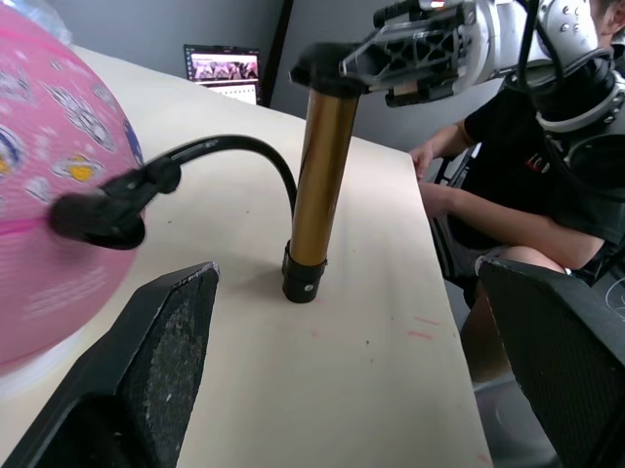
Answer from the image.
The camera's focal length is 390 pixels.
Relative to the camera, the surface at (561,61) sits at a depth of 26.6cm.
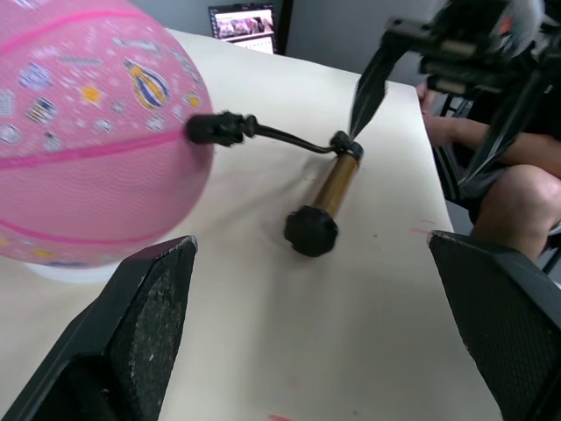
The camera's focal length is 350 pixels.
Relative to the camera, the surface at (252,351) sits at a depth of 19.7cm.
